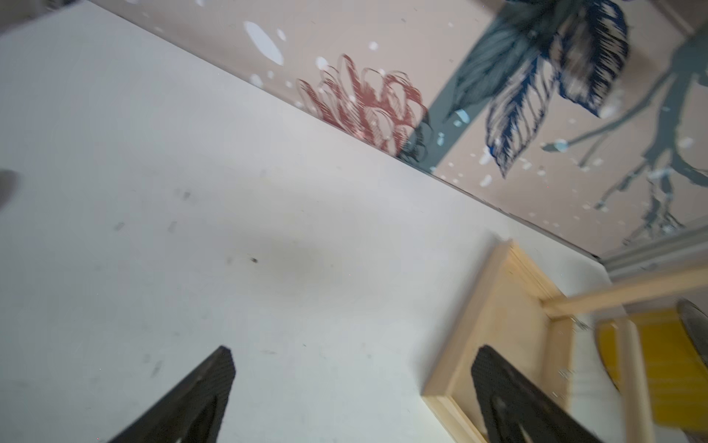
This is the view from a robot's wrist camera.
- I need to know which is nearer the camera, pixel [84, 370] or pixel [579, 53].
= pixel [84, 370]
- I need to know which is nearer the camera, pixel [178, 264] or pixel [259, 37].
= pixel [178, 264]
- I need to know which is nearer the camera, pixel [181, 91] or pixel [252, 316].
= pixel [252, 316]
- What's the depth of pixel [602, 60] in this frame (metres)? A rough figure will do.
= 0.35
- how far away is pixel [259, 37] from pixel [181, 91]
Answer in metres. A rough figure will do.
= 0.14
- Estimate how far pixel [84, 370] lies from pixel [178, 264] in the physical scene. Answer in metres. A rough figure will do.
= 0.09
